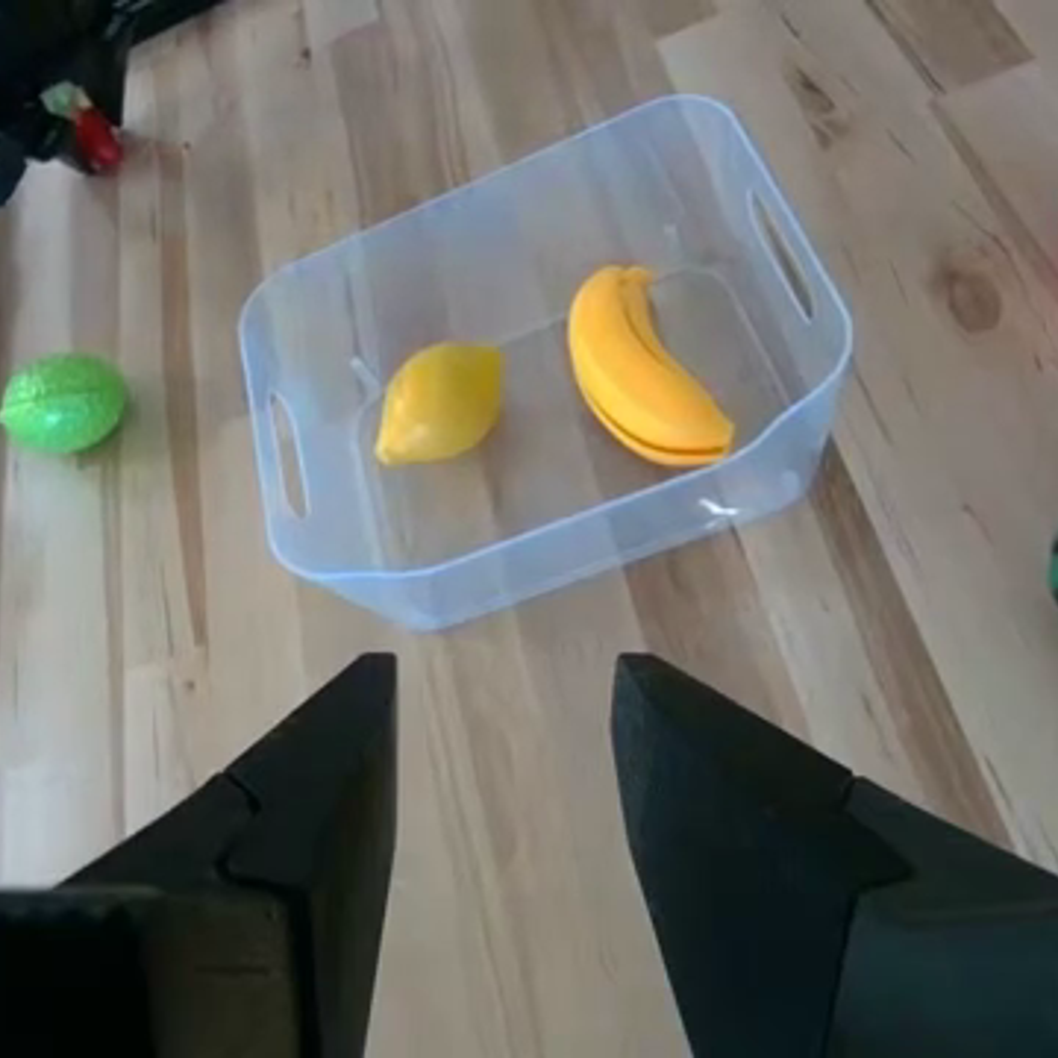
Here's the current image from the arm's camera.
> To switch this shot from landscape to portrait, suppose you rotate it a quarter turn to the right, clockwise. Would the banana then sit above or below the yellow lemon?
Below.
> If the banana slid into the yellow lemon, which way would the yellow lemon get knocked from the camera's view, left or right?
Left.
